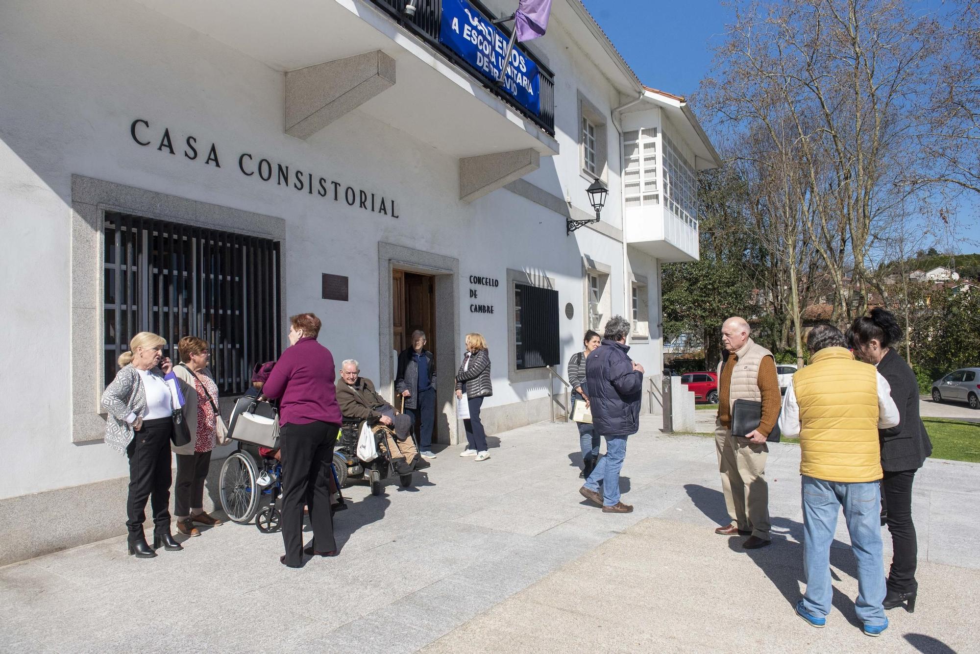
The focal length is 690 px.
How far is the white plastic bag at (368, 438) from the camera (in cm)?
623.8
